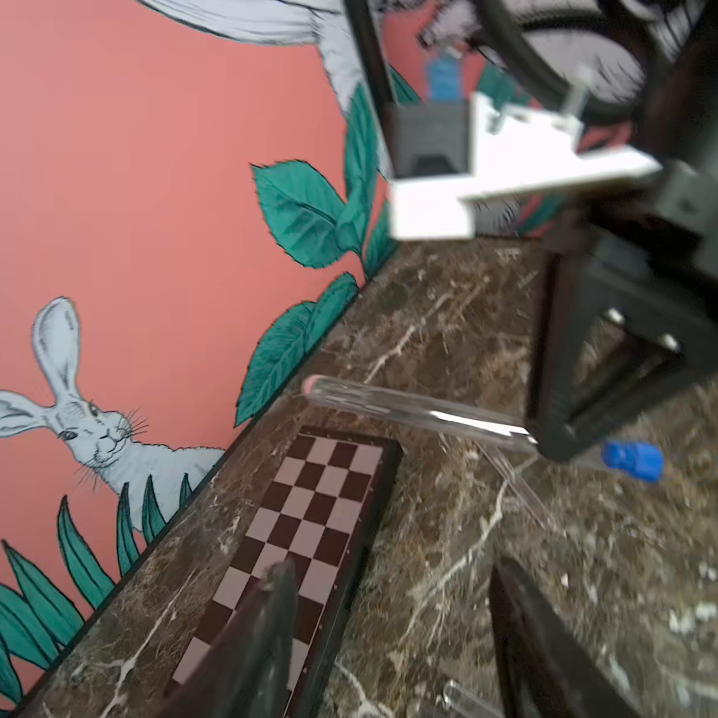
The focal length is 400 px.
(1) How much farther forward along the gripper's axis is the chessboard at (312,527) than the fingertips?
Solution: The chessboard at (312,527) is 9.8 in ahead.
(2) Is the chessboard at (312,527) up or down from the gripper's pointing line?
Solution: Move down.
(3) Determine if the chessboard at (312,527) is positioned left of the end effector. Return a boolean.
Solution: true
